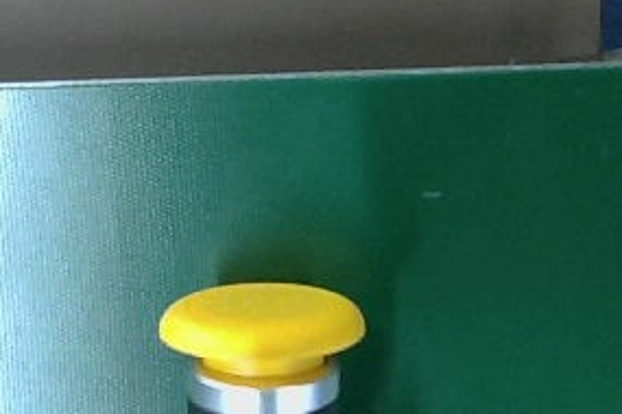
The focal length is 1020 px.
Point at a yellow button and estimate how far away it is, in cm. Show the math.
Location: (265, 332)
Edges: (160, 335), (361, 335)
Size in the image = 361 - 160 = 201 px
Physical size ≈ 3.9 cm
Distance from the camera = focal length · physical size / size in the image = 1020 · 3.9 / 201 = 19.8 cm
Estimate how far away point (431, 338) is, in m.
0.215
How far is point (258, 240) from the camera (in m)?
0.215
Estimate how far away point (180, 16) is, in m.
0.281
